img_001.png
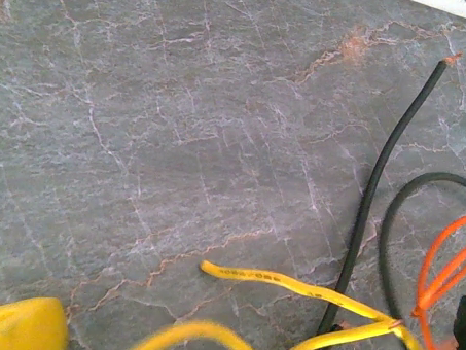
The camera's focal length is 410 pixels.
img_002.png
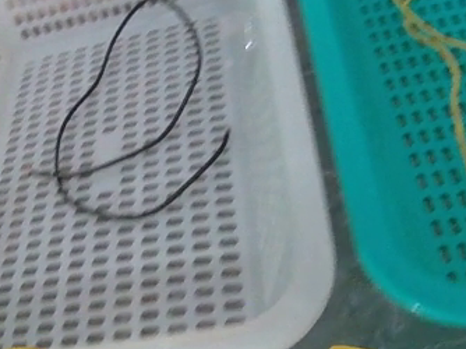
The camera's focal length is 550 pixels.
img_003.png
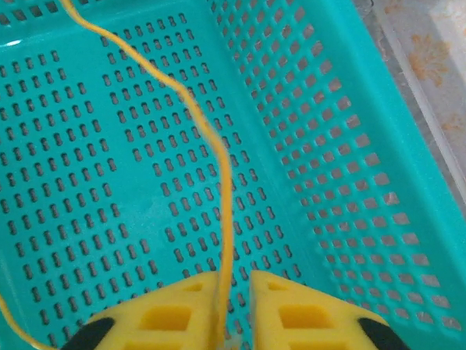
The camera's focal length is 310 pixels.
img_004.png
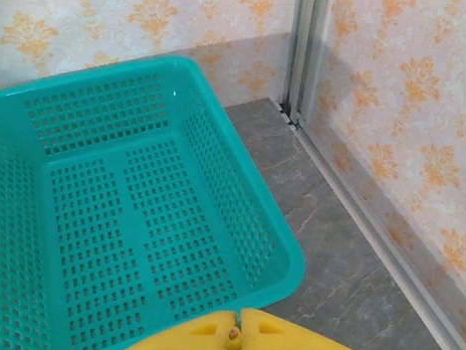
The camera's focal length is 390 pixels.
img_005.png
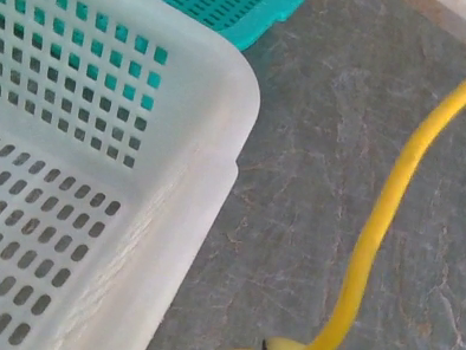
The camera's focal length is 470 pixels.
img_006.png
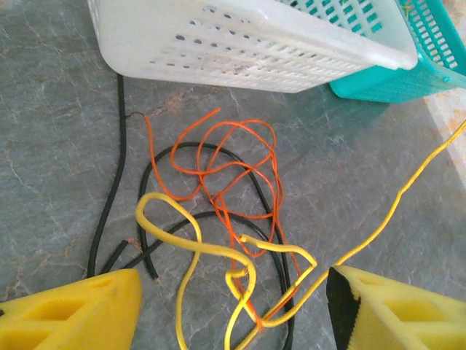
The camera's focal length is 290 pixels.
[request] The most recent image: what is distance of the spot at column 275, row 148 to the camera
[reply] Approximately 10.1 in.
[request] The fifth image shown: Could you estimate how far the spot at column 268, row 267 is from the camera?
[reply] 11.1 in or so.
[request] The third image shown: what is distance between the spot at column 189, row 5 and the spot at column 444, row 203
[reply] Straight line: 8.6 in.
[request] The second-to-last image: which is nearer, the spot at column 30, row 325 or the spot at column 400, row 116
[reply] The spot at column 30, row 325 is closer.
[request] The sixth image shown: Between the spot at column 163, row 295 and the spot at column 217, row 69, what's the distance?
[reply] I get 5.6 in.
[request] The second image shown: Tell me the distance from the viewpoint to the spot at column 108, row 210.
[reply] That's 13.6 in.
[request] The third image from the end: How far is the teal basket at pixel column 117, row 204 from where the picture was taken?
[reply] Around 18.9 in.
